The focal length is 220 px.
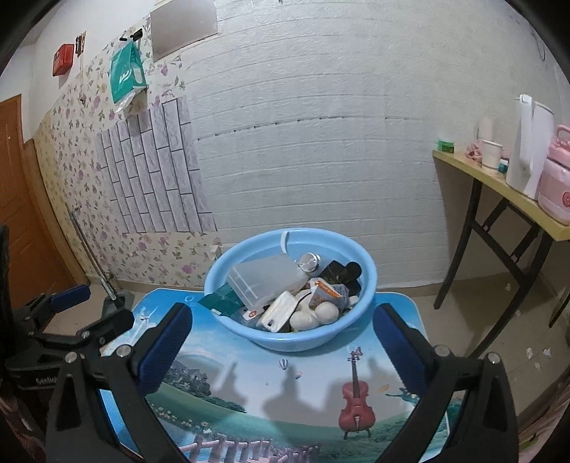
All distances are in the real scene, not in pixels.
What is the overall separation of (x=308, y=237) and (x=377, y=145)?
48.3cm

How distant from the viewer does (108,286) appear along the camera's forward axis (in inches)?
41.59

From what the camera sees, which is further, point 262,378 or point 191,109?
point 191,109

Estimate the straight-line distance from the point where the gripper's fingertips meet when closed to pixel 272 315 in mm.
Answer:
109

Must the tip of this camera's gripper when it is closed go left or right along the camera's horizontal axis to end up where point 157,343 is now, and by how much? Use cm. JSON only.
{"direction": "left", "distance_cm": 5.2}

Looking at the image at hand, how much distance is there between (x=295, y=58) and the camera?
527 millimetres

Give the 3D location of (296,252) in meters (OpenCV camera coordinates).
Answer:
(0.027, 0.024, 0.421)

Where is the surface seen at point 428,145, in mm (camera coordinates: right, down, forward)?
(523, -342, 603)

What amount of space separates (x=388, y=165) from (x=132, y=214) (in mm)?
1202

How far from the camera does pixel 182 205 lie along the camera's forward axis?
0.879 metres

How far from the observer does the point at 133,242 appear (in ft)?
3.440

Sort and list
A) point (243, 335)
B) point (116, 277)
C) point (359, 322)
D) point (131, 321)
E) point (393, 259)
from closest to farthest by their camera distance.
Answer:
point (131, 321) → point (243, 335) → point (359, 322) → point (393, 259) → point (116, 277)

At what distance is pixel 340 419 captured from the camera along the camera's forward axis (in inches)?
7.56

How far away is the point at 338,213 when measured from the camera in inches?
31.84

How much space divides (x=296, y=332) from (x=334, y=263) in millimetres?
122

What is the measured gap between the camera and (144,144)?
73.8 centimetres

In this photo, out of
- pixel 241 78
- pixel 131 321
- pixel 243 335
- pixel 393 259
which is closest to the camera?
pixel 131 321

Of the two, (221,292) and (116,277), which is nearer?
(221,292)

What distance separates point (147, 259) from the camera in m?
1.100

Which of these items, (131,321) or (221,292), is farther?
(221,292)

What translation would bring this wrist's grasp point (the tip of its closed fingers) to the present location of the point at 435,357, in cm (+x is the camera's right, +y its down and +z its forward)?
(5.5, 0.7, -7.2)

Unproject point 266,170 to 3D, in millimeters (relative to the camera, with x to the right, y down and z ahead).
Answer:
(-58, -249, 757)

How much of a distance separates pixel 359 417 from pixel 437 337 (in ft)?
2.821

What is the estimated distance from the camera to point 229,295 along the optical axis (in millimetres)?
280

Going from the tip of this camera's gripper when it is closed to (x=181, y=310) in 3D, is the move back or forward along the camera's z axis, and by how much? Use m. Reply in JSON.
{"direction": "back", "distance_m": 0.035}

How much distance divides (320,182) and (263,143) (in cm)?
24.5

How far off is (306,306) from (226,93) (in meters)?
0.726
